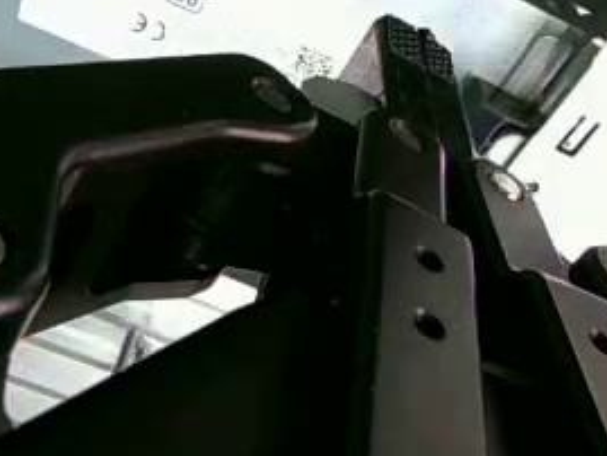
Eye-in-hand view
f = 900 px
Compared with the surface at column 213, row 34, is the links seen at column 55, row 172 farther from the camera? No
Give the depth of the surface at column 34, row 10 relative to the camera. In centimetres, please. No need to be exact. I'd estimate 21 cm.
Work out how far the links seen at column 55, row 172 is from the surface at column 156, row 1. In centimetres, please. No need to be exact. My estimate is 13 cm.
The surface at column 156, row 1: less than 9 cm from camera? No
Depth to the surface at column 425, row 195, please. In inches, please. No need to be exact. Approximately 4 in.
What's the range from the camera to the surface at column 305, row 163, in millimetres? Depth: 111 mm.
